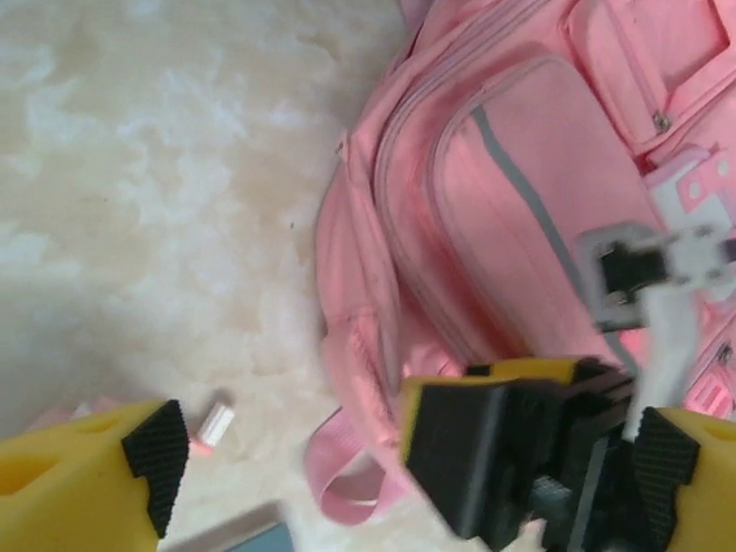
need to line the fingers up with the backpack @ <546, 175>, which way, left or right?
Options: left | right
right
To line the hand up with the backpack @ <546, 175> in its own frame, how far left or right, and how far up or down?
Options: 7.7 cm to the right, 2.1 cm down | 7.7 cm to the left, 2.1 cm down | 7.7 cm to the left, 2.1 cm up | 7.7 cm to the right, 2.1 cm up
7.7 cm to the right, 2.1 cm down
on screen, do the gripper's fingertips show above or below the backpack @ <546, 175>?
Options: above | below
below
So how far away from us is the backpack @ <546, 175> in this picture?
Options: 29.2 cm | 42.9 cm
29.2 cm
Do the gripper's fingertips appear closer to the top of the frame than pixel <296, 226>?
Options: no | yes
no
